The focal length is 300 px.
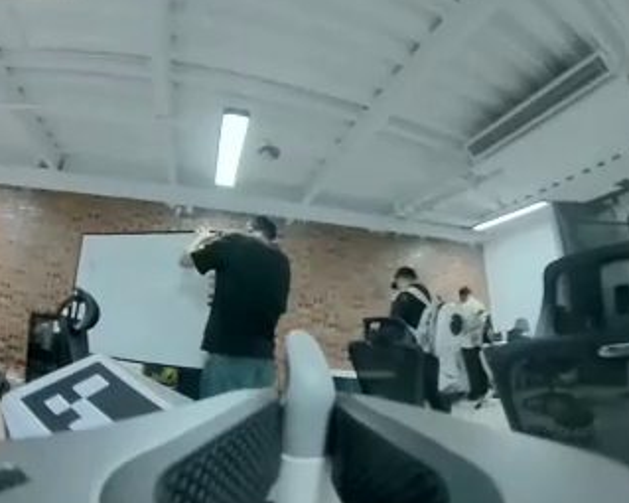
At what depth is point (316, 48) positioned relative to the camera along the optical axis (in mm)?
1835

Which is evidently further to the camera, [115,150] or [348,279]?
[348,279]

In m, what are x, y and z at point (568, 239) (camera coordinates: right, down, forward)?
(1.307, -0.048, 1.269)

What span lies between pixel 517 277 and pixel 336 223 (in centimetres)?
291.8

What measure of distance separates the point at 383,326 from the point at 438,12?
199.0 centimetres

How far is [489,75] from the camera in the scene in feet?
6.38

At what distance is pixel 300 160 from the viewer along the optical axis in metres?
3.29

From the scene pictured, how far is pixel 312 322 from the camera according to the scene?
12.132 ft

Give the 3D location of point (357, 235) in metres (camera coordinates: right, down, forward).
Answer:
(0.616, -0.222, 4.193)

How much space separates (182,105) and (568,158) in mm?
4294

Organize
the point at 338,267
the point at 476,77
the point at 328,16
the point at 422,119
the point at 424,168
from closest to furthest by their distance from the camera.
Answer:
the point at 328,16, the point at 476,77, the point at 422,119, the point at 424,168, the point at 338,267

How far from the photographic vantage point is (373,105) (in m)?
2.32

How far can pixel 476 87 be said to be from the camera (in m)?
2.09

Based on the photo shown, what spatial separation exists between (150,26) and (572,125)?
3707 millimetres

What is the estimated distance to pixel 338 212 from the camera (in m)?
4.09

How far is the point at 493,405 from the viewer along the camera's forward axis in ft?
10.67

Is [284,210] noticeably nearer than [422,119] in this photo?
No

